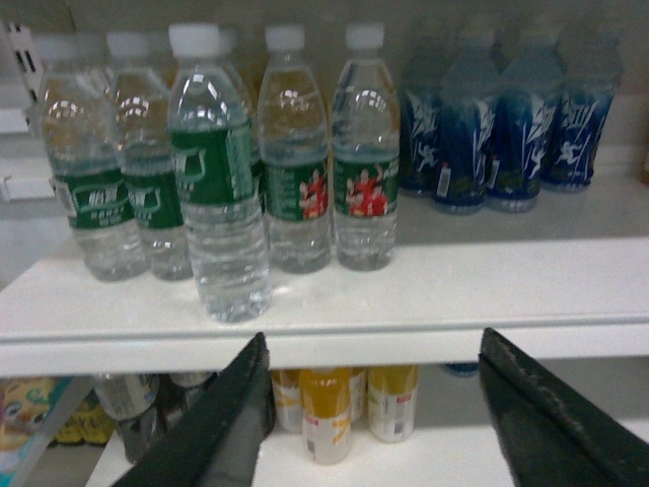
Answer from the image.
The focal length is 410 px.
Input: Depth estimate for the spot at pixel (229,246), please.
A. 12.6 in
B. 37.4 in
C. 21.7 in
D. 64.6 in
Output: A.
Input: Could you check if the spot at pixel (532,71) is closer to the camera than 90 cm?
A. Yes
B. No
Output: A.
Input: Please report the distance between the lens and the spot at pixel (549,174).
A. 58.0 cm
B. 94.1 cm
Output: A.
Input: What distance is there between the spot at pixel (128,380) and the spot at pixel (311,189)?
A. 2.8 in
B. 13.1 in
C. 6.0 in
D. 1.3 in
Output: B.
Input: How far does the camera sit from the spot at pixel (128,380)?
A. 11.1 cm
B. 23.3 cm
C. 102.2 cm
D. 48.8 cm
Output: D.
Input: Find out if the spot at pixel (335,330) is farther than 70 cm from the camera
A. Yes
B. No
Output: B.
